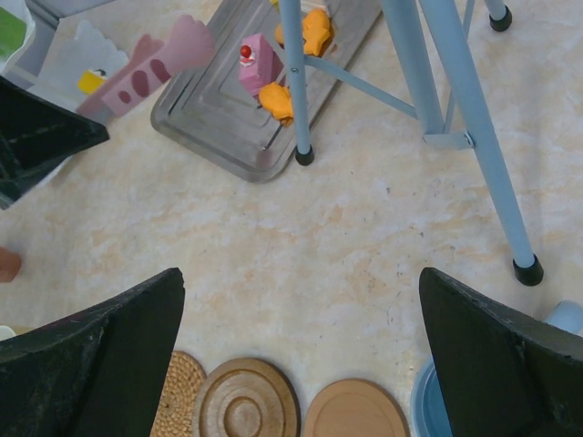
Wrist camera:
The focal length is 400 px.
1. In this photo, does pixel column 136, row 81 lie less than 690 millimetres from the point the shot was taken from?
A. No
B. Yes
B.
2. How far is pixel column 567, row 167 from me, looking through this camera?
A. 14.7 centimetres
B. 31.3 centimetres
B.
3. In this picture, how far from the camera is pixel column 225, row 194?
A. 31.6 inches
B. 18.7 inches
B.
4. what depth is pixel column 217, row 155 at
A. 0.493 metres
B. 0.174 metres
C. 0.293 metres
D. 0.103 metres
A.
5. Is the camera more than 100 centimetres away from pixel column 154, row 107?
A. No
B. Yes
A.
